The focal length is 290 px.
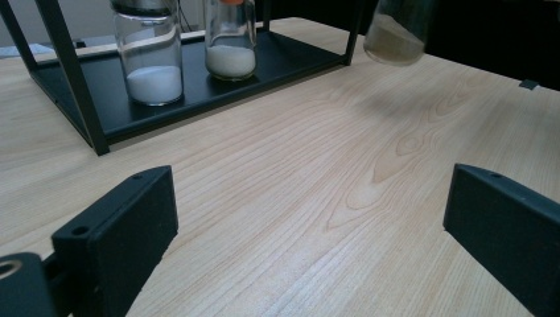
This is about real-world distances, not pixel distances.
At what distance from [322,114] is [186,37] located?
1.095 ft

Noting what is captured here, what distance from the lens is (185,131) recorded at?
1.077 feet

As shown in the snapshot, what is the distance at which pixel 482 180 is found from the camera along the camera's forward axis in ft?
0.27

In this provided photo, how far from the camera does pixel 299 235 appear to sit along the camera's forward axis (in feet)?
0.74

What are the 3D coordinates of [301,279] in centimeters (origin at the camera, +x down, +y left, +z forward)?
(8.3, -1.5, 19.8)

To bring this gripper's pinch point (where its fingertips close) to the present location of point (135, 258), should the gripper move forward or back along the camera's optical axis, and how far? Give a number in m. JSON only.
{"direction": "back", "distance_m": 0.042}

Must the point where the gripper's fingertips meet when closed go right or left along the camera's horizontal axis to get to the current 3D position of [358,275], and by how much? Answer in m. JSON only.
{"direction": "right", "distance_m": 0.046}

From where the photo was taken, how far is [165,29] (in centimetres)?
30.7

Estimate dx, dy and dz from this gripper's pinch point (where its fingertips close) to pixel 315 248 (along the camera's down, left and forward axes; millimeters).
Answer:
(61, -17, 105)

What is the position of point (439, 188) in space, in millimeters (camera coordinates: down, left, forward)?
(30, -161, 290)

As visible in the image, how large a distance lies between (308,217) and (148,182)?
180 millimetres

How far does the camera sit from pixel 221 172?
0.28 metres

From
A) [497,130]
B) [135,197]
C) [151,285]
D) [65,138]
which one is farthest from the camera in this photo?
[497,130]

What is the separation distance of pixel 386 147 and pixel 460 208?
262 mm

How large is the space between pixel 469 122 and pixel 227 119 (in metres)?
0.35

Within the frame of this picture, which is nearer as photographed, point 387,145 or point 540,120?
point 387,145

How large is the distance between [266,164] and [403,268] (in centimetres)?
15.4

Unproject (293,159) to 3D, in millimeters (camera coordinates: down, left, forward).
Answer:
(0, -15, 305)

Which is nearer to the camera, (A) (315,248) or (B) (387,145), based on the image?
(A) (315,248)

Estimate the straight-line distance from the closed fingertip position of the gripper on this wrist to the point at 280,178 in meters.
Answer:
0.17

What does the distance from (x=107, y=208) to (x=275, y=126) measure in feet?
0.97

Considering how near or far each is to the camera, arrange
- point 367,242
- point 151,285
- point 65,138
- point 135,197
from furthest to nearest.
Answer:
1. point 65,138
2. point 367,242
3. point 151,285
4. point 135,197

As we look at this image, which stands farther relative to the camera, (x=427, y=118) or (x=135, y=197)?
(x=427, y=118)

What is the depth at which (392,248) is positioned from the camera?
0.23m

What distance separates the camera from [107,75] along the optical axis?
399 mm

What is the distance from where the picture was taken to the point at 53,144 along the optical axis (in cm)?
28.8

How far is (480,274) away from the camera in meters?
0.21
